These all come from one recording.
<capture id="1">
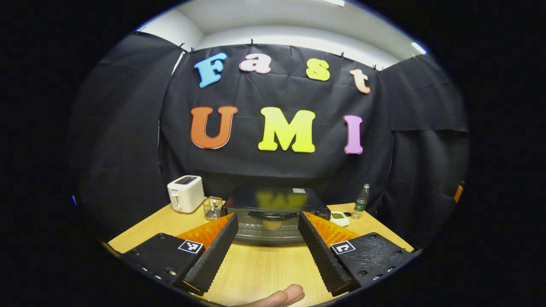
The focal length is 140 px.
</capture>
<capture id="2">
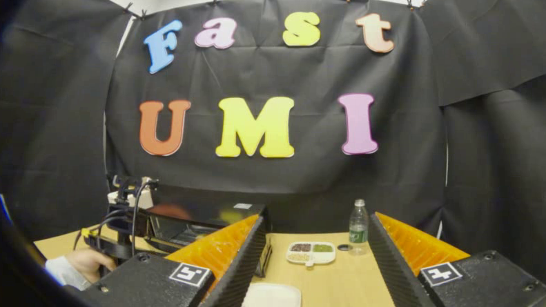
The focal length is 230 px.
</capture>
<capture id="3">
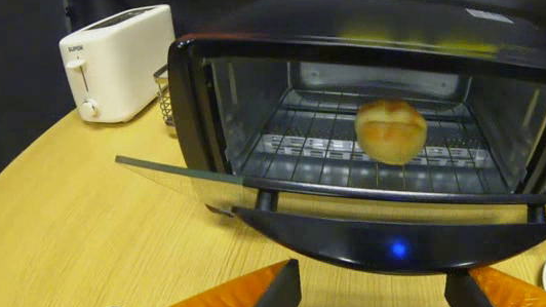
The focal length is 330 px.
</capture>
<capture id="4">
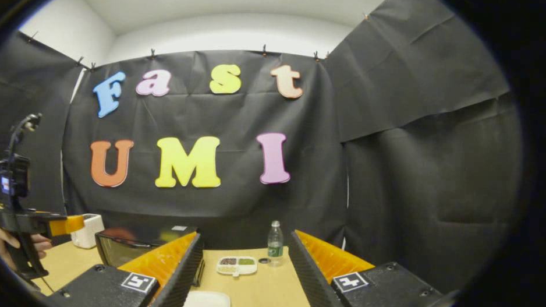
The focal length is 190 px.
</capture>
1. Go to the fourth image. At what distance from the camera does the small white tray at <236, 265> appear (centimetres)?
About 59.5 cm from the camera.
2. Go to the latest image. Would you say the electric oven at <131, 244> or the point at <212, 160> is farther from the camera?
That's the point at <212, 160>.
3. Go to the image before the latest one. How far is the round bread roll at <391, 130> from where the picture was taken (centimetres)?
24.8 cm, roughly.
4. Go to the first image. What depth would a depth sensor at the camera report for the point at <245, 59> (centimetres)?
Looks like 71.6 cm.
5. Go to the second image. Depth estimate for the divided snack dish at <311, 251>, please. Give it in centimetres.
That's 66.4 cm.
